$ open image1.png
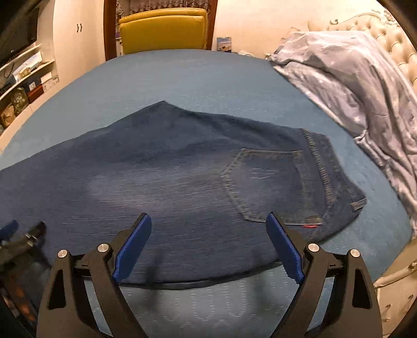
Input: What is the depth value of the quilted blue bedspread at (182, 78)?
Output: about 20.7 inches
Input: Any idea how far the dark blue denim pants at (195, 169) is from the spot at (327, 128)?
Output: about 18.3 inches
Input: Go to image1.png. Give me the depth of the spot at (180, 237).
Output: about 6.6 inches
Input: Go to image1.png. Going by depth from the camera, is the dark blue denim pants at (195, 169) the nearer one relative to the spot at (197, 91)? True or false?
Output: true
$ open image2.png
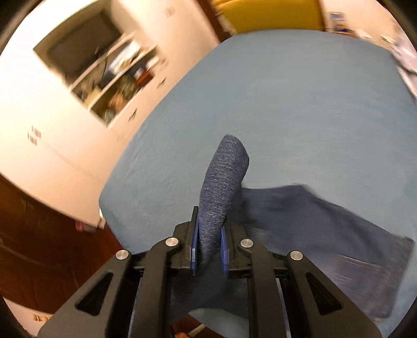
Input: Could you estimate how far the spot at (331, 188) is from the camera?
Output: about 11.1 inches
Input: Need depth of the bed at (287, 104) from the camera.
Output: about 17.5 inches
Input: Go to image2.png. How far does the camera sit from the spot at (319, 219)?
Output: about 10.1 inches
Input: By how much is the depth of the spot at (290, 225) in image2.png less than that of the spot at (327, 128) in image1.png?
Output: 5.1 inches
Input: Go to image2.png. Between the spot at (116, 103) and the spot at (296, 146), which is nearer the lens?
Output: the spot at (296, 146)
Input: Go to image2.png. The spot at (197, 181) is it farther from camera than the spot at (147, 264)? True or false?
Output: true
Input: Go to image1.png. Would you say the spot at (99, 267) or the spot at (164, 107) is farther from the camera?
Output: the spot at (164, 107)
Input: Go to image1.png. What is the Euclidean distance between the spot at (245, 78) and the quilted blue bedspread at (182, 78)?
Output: about 11.0 inches
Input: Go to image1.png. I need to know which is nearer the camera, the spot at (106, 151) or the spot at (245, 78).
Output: the spot at (106, 151)
